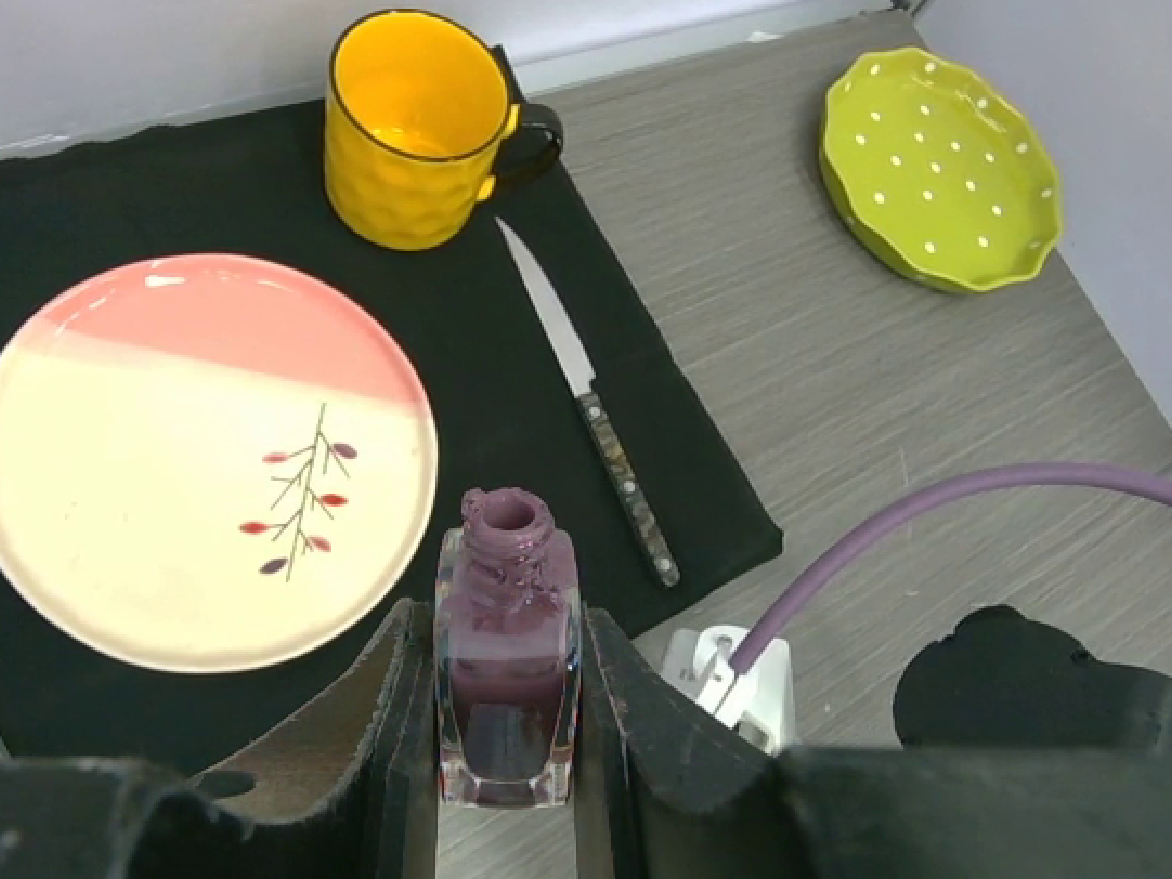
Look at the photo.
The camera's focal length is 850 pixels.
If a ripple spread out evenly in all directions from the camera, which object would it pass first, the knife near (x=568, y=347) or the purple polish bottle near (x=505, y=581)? The purple polish bottle
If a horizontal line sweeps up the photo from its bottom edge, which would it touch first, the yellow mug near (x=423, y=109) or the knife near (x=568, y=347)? The knife
